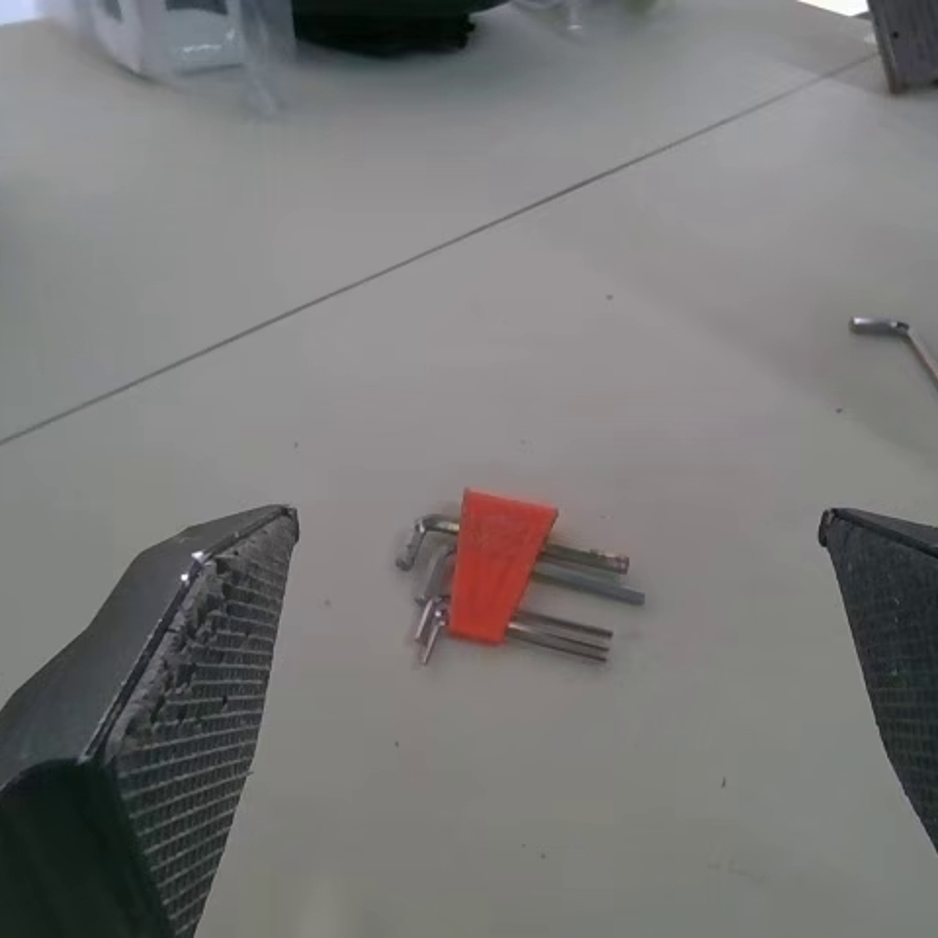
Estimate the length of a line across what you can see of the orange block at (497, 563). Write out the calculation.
Actual size ≈ 4.1 cm
Opposite edges: (482, 642), (511, 500)
Size in pixels = √((511 - 482)² + (642 - 500)²) = 145 px
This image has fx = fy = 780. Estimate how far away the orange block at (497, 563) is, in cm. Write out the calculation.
Distance = focal length · actual size / size in pixels = 780 · 4.1 / 145 = 22.1 cm
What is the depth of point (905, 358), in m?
0.314
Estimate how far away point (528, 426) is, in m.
0.265
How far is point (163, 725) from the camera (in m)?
0.064
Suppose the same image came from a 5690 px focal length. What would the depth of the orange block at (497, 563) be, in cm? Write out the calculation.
Distance = focal length · actual size / size in pixels = 5690 · 4.1 / 145 = 160.9 cm
